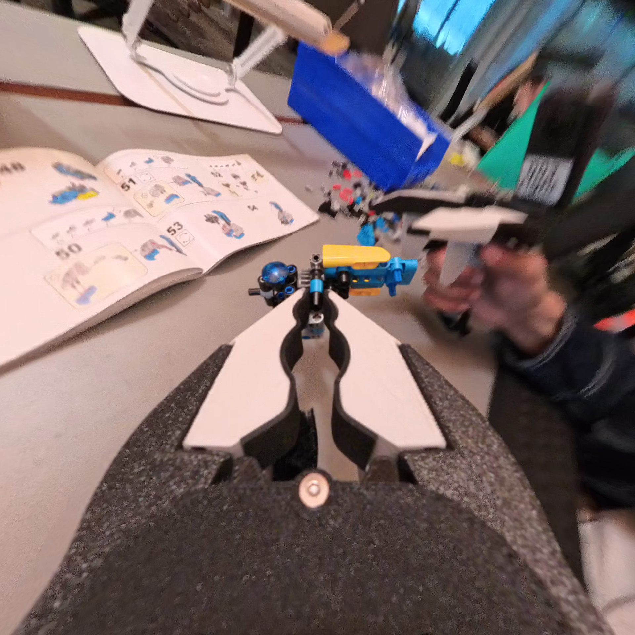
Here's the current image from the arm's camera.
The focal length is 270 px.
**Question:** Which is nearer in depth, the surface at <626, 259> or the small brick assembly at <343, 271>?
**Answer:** The small brick assembly at <343, 271>.

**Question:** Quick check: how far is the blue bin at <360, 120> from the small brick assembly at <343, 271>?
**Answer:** 43.2 cm.

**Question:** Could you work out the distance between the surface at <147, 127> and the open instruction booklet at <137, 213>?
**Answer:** 15.5 cm.

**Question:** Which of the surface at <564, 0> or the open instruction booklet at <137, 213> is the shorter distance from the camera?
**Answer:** The open instruction booklet at <137, 213>.

